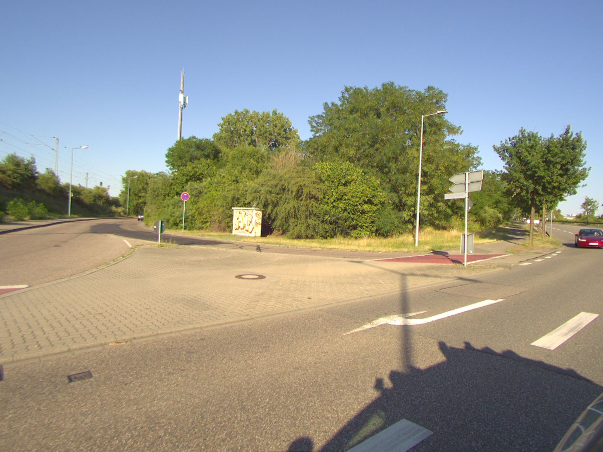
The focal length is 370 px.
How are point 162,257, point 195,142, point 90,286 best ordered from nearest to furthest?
point 90,286, point 162,257, point 195,142

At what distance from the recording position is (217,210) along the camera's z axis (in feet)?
98.6

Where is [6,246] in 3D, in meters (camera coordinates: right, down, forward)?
(-10.33, 0.71, 13.05)

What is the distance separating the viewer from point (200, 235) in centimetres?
2517

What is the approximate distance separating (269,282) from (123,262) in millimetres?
5069

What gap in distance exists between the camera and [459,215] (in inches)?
1915

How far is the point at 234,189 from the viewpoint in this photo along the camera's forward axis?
29.7 metres

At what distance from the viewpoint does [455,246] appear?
2469 centimetres

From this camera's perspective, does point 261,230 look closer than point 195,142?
Yes

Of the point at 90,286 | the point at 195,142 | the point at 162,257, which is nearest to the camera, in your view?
the point at 90,286

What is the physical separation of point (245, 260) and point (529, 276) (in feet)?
29.0

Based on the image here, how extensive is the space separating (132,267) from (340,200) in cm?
1770

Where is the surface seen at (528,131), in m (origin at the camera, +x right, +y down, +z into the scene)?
(15.79, -6.35, 26.07)

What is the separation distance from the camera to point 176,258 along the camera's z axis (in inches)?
487

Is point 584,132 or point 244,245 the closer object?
point 244,245

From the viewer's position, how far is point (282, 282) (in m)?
8.71

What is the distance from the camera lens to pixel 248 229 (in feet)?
91.0

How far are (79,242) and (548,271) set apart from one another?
1828cm

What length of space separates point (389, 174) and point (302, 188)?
924cm

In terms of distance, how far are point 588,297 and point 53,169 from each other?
7601 centimetres

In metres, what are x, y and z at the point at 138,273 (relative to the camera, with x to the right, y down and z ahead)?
(-4.15, 1.15, 9.49)

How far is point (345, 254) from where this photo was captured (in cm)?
1759
